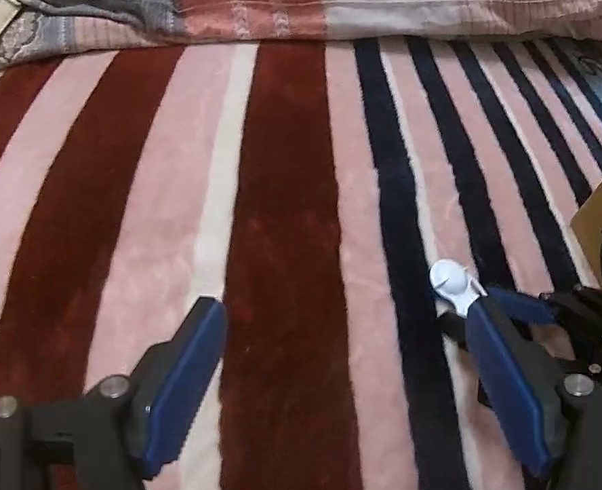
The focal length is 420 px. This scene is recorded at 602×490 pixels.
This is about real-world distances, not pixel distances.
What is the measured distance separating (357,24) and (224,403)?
0.401 meters

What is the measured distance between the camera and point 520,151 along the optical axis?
37.0 cm

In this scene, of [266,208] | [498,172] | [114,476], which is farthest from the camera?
[498,172]

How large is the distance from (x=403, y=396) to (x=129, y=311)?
17.1cm

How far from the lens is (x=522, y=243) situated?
306 millimetres

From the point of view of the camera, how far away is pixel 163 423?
7.6cm

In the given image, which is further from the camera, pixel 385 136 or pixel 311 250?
pixel 385 136

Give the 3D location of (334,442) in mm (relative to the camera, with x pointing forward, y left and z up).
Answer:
(213, -16, -110)

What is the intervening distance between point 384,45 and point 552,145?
0.231 m

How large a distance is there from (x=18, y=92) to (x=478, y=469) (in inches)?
19.20

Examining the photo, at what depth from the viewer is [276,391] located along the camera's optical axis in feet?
0.741

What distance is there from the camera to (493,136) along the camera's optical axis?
14.84 inches

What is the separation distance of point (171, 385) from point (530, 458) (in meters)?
0.075

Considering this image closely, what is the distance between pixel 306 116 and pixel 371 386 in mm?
234

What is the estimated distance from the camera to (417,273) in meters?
0.282

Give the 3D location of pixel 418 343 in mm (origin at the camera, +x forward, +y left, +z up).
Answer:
(252, -73, -64)

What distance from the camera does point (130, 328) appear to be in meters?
0.232

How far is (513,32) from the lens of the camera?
439 mm

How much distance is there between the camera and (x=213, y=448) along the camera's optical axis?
0.668 feet

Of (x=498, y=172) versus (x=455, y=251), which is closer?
(x=455, y=251)

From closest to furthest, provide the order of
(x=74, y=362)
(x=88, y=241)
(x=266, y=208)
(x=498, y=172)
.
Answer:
(x=74, y=362) → (x=88, y=241) → (x=266, y=208) → (x=498, y=172)

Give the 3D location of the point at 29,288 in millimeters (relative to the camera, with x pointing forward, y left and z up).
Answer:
(231, 179, -34)

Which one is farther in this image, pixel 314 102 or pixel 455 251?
pixel 314 102
